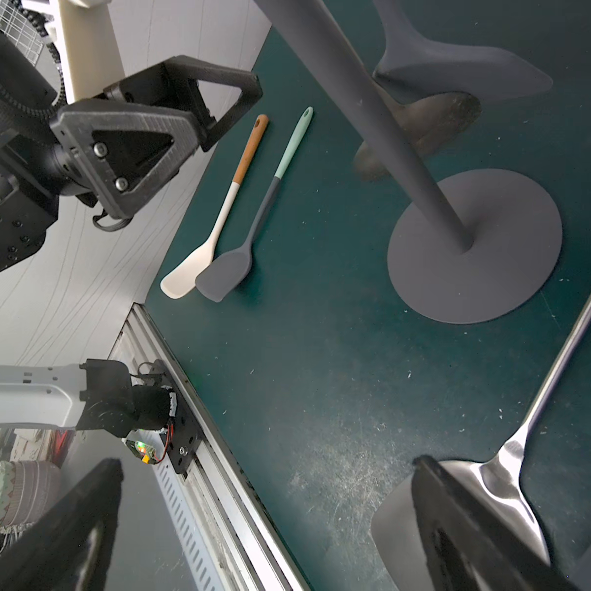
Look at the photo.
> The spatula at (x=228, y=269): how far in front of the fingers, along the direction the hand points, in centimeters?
42.3cm
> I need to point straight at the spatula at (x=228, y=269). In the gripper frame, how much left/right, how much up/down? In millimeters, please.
Left: 56mm, down: 124mm
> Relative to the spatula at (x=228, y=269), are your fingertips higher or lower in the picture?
Lower
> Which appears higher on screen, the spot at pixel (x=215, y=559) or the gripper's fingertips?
The gripper's fingertips
